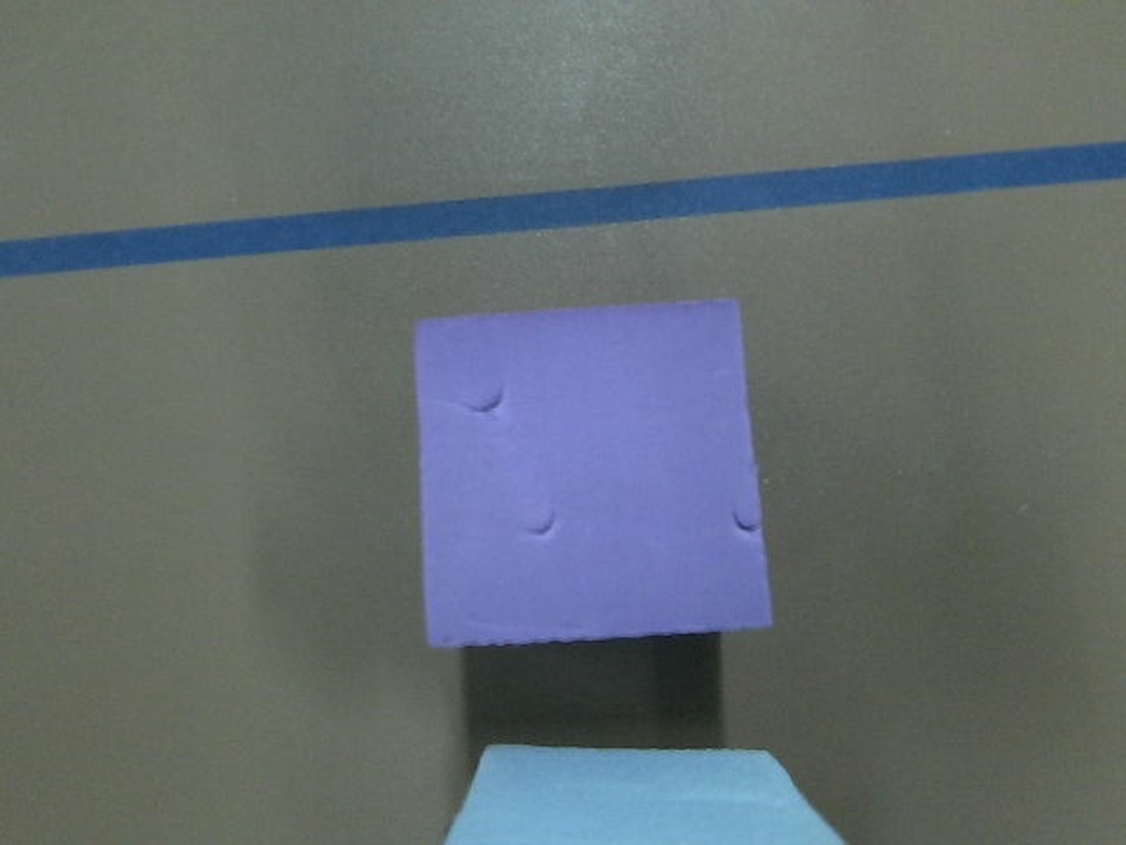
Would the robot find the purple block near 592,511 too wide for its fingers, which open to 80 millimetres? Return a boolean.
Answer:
False
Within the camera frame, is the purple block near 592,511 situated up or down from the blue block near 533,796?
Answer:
Up.
